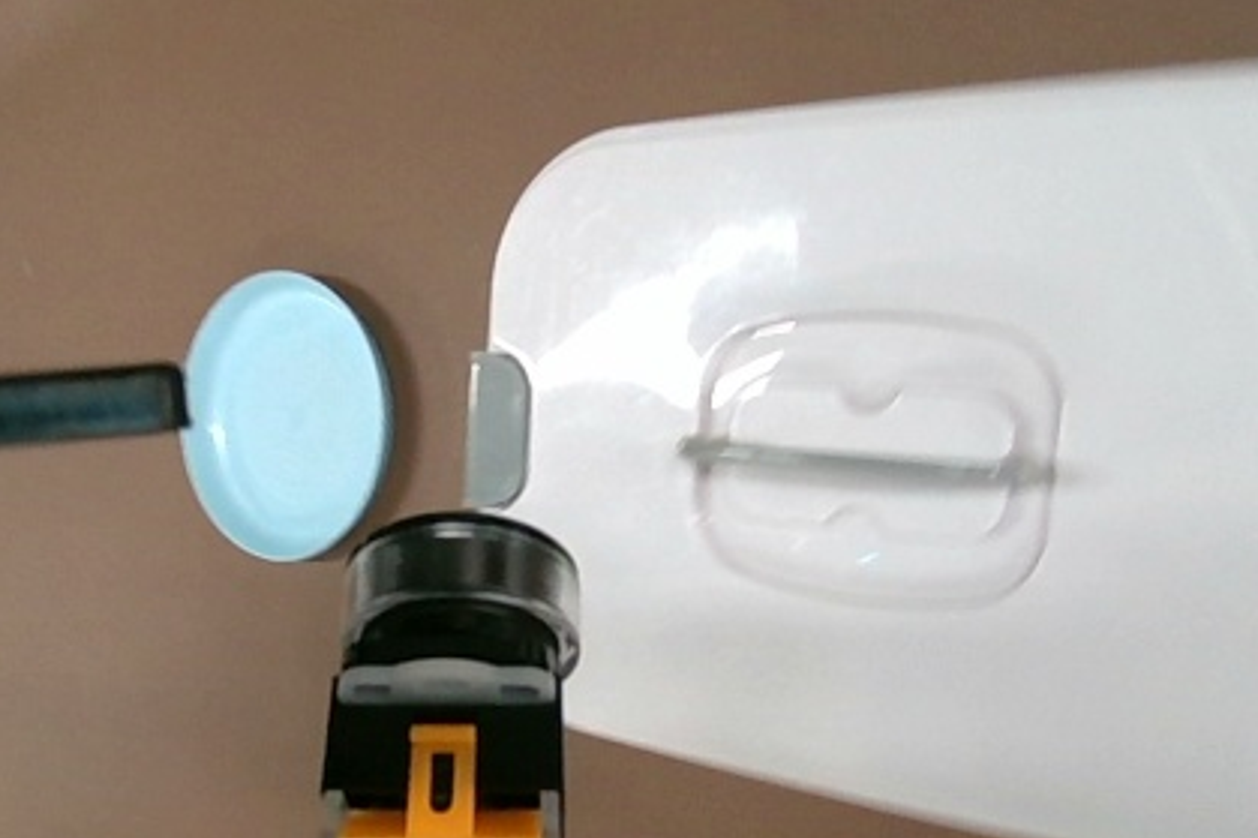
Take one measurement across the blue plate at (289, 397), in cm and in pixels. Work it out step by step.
Actual size ≈ 18.2 cm
Opposite edges: (285, 271), (285, 560)
Apparent size = 560 - 271 = 289 px
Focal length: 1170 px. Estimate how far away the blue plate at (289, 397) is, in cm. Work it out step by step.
Depth = focal length * actual size / apparent size = 1170 * 18.2 / 289 = 73.7 cm
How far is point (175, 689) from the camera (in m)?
0.85
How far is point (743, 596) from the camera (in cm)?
42.5
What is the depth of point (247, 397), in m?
0.76
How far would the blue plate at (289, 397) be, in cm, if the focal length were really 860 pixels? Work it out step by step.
Depth = focal length * actual size / apparent size = 860 * 18.2 / 289 = 54.2 cm
